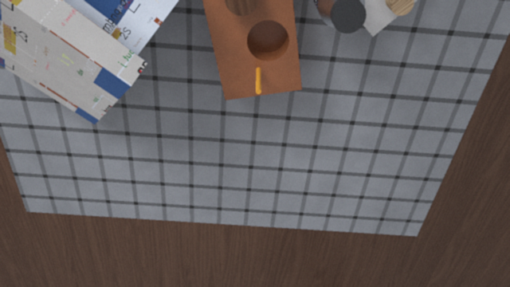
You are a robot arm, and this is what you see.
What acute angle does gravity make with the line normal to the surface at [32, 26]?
around 38°
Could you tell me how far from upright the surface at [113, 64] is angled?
around 38°
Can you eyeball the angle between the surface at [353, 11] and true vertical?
around 90°
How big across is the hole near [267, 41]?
around 4.7 centimetres
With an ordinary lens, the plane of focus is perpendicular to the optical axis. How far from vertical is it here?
around 56°
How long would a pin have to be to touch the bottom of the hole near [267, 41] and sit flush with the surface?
around 2.8 centimetres
